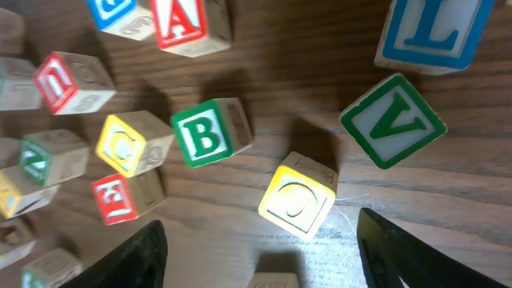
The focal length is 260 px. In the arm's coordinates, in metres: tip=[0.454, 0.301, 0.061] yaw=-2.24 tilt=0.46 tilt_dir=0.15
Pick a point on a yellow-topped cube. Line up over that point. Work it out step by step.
Yellow-topped cube: pixel (298, 198)
Going straight down, the gripper lands at: (277, 206)
Offset right in the image ≈ 0.010 m
Offset up in the image ≈ 0.005 m
Image right, in the arm's axes = (cos(yaw), sin(yaw)) = (cos(-2.24), sin(-2.24)) = (-0.620, -0.784)
Image up, in the arm's axes = (-sin(yaw), cos(yaw)) = (0.784, -0.620)
Move = offset right · image right + offset up · image up = 0.010 · (-0.620, -0.784) + 0.005 · (0.784, -0.620) = (-0.002, -0.011) m
Target = tip + move = (0.454, 0.301) + (-0.002, -0.011) = (0.452, 0.290) m
Distance to move = √((-0.002)² + (-0.011)²) = 0.011 m
Lined up already (within 0.02 m)? 0.011 < 0.02, so yes
